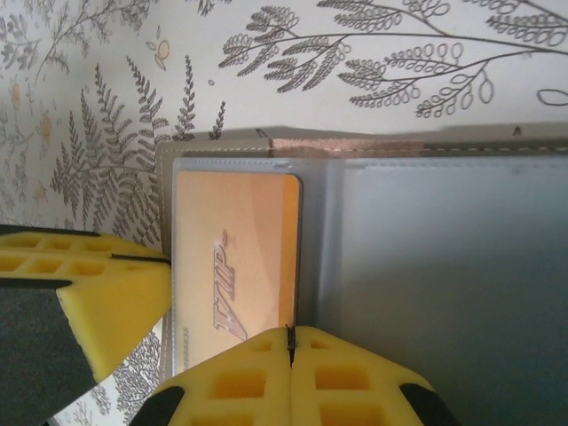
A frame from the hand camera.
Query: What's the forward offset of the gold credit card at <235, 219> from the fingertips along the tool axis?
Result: 0.026m
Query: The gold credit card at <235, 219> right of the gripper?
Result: nope
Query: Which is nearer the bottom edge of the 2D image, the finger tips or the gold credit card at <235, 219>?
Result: the finger tips
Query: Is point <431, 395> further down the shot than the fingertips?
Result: yep
